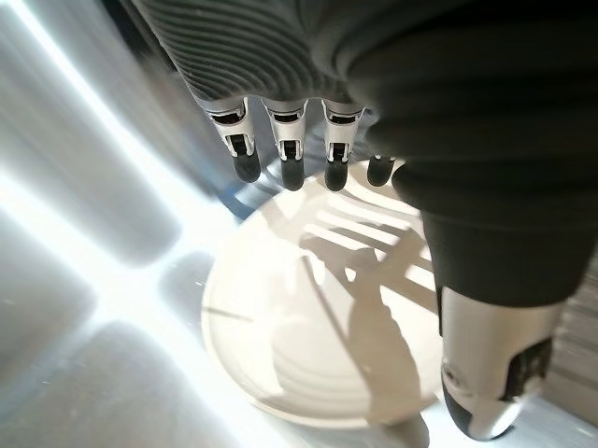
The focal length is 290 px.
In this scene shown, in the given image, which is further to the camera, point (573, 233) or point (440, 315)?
point (440, 315)

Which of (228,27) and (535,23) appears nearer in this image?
(535,23)

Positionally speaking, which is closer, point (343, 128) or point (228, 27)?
point (228, 27)

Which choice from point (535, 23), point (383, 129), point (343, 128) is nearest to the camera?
point (535, 23)

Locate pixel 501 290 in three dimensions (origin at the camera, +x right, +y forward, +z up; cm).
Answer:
(3.8, 5.6, -1.0)

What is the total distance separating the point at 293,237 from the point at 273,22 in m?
0.166

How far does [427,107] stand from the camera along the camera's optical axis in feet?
0.163

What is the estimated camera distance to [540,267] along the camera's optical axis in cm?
5.2

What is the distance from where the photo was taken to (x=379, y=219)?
0.216m

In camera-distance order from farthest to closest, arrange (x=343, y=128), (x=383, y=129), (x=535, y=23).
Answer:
(x=343, y=128)
(x=383, y=129)
(x=535, y=23)

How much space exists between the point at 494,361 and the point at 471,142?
4.8 centimetres

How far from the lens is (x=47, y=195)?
22.6 cm

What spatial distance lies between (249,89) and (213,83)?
1.1cm

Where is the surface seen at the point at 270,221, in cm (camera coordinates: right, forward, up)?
(-2.7, 22.6, 1.5)

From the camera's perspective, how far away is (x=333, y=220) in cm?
22.5

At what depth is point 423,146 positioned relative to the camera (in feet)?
0.174

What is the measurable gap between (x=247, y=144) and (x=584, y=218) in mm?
131

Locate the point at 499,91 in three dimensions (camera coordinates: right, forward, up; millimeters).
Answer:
(29, 44, 22)

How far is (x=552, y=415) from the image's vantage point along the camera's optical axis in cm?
13.2

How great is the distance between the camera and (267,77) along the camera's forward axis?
0.079 metres

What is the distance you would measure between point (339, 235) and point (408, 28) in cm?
17.5

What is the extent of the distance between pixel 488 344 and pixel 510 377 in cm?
1.1

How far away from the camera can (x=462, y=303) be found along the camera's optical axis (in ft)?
0.207
